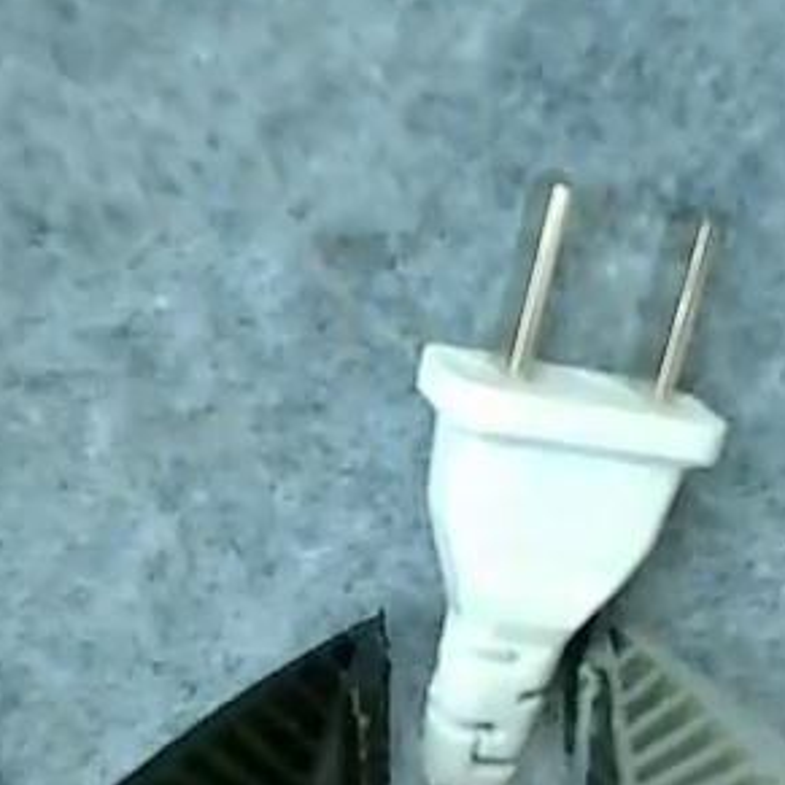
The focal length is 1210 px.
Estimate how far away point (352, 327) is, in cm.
10.3
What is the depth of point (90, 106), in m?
0.093
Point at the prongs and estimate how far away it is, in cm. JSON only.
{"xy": [538, 268], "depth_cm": 10.0}
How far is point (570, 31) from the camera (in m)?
0.090
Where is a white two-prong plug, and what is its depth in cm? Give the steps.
Location: (554, 473)
Opposite edges: (436, 428), (644, 563)
Span in the image = √((644 − 436)² + (563 − 428)²) = 248 px
Real span ≈ 2.2 cm
Distance = focal length × real span ÷ span in the image = 1210 × 2.2 ÷ 248 = 10.7 cm
